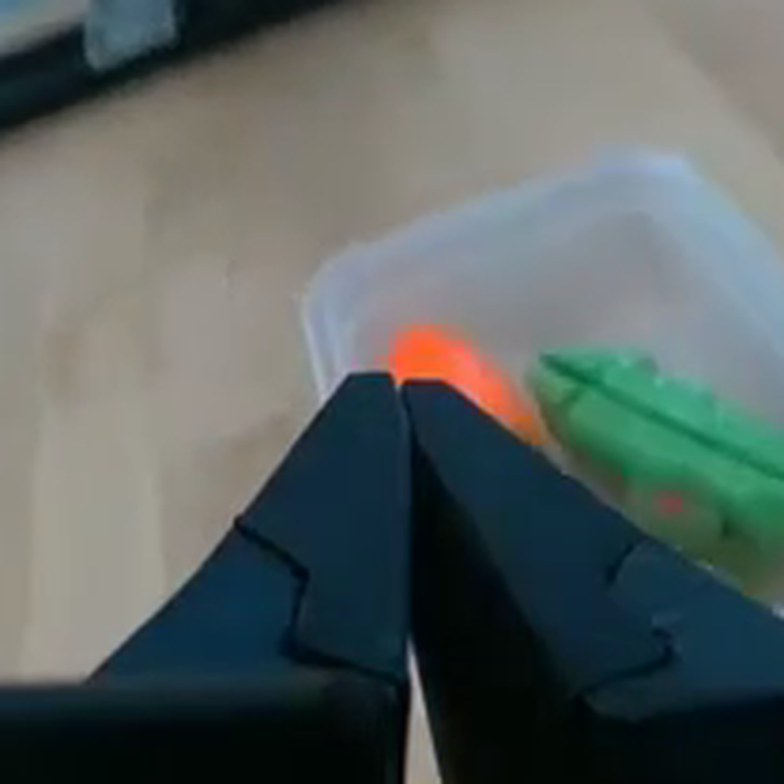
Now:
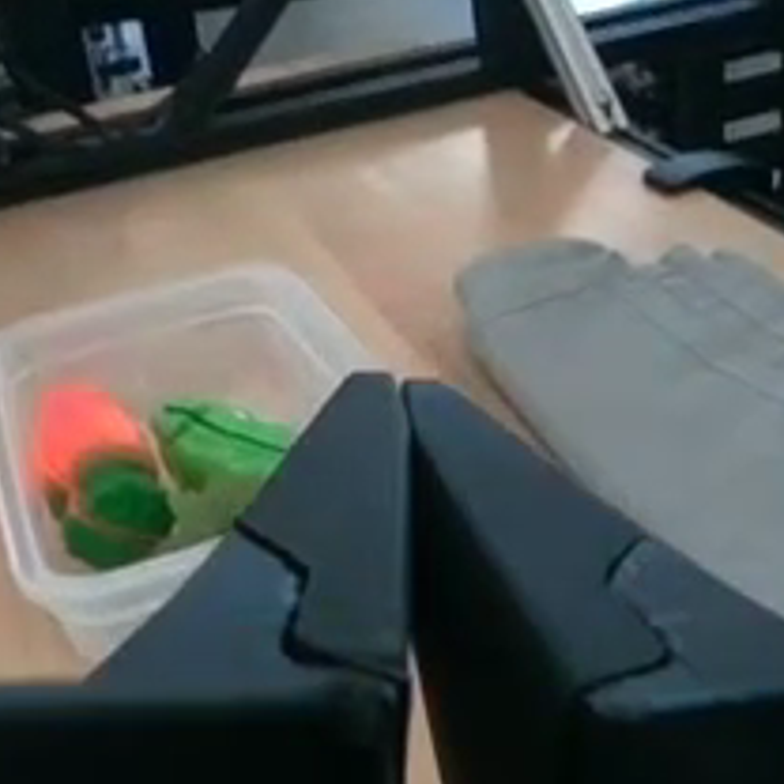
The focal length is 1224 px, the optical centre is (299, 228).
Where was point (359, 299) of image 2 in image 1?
[751, 141]
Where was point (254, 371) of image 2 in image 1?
[640, 294]
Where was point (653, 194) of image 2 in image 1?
out of view
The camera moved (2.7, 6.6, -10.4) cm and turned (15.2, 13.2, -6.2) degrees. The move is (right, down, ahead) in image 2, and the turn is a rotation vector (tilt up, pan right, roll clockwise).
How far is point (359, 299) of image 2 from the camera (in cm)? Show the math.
Same point in image 1: (751, 141)
Lens distortion: small
Corrected for the turn = (751, 141) rotated by (-15.2, -13.2, 6.2) degrees = (445, 499)
Disparity in y = 499 - 299 = 200 px
Pixels from centre = 499 - 228 = 271 px
Depth = (focal length * move down - pixels from centre * move ahead) / disparity = (1224 * 6.6 - 271 * (-10.4)) / 200 = (8078.4 - (-2818.4)) / 200 = 10896.8 / 200 = 54.5 cm
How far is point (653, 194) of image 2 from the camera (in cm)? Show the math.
Same point in image 1: out of view, so can't triangulate
Depth ~ 60.5 cm
